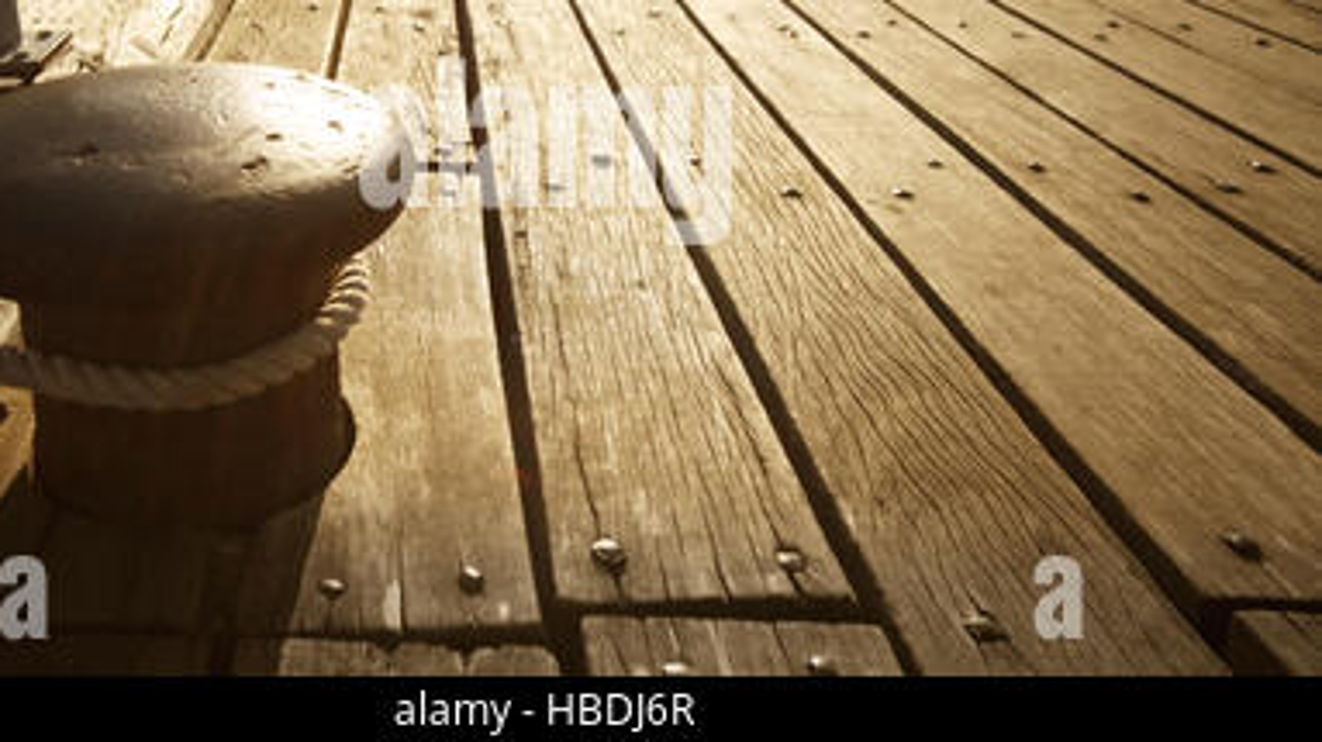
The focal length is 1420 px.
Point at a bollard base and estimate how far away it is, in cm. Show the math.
Location: (198, 457)
Edges: (36, 474), (353, 440)
Size in the image = √((353 - 36)² + (474 - 440)²) = 319 px
Physical size ≈ 22.8 cm
Depth = focal length × physical size / size in the image = 1420 × 22.8 / 319 = 101.5 cm
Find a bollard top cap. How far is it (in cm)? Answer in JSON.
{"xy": [157, 188], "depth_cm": 93.5}
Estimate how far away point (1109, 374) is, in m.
1.220
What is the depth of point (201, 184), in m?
0.940
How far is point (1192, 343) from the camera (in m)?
1.272
